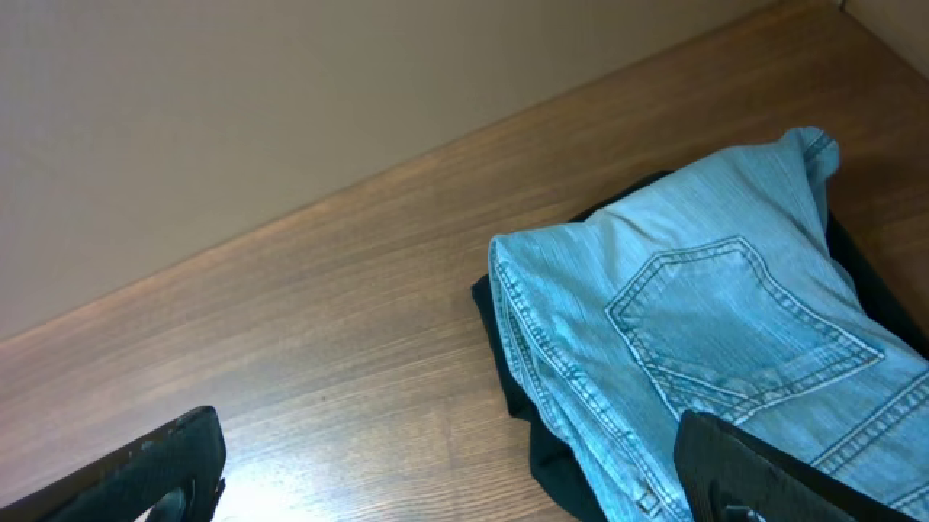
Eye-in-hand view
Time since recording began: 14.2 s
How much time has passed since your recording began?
14.2 s
Given the gripper's current pointing direction, how far ahead of the fingertips is the black garment at (559, 450), in cm?
16.5 centimeters.
Is the spot at (697, 334) left or right of the gripper, and by how much, in cm?
15.8 centimeters to the right.
Is the black garment at (559, 450) positioned to the left or right of the gripper in this frame?
Right.
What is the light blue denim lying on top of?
Black fabric
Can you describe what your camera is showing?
A folded piece of light blue denim clothing with a stitched pocket rests on dark cloth on a brown wood-grain surface, with two dark gripper fingers at the bottom edge.
How far away along the pointing direction is the spot at (697, 334) from the gripper fingertips, in cm?
19.5 centimeters.
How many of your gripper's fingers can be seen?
Two
